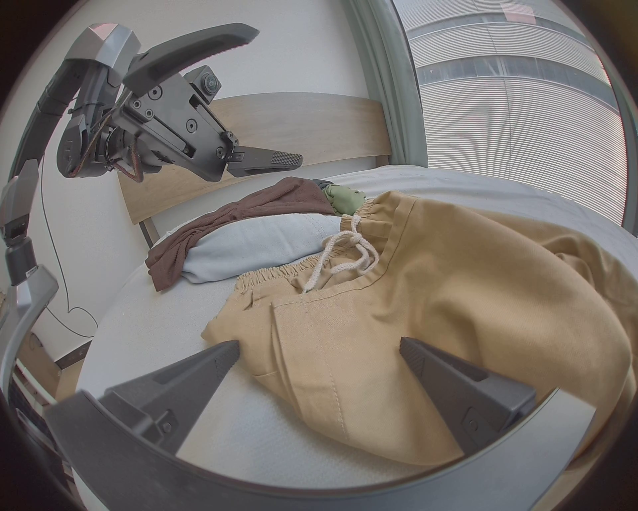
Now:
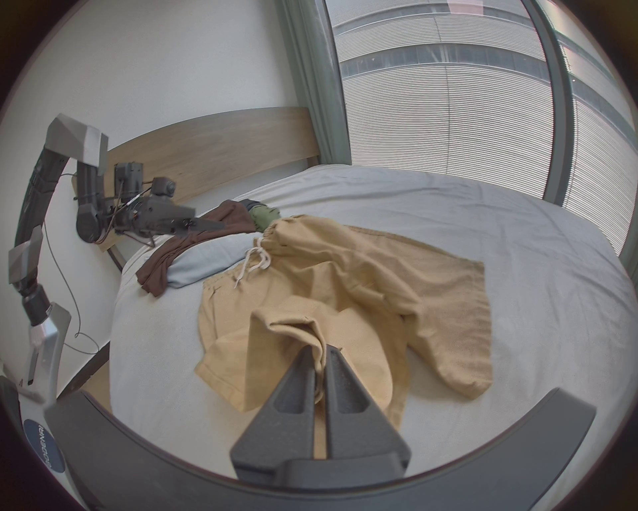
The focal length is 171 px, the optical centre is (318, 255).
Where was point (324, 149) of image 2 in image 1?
[397, 148]
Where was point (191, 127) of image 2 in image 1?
[253, 103]
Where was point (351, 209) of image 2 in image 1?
[469, 205]
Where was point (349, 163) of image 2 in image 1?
[425, 166]
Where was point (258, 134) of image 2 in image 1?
[327, 121]
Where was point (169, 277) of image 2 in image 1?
[186, 265]
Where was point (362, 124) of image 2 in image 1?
[441, 122]
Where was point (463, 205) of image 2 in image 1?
[580, 222]
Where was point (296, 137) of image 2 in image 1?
[367, 131]
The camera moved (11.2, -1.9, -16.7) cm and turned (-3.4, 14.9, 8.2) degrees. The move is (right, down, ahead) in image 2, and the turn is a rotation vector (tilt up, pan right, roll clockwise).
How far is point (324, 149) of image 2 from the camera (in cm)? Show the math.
In image 1: (397, 148)
Lens distortion: too large to triangulate
Estimated depth ≈ 116.9 cm
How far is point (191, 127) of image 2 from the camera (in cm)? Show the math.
In image 1: (253, 103)
Lens distortion: too large to triangulate
Estimated depth ≈ 60.3 cm
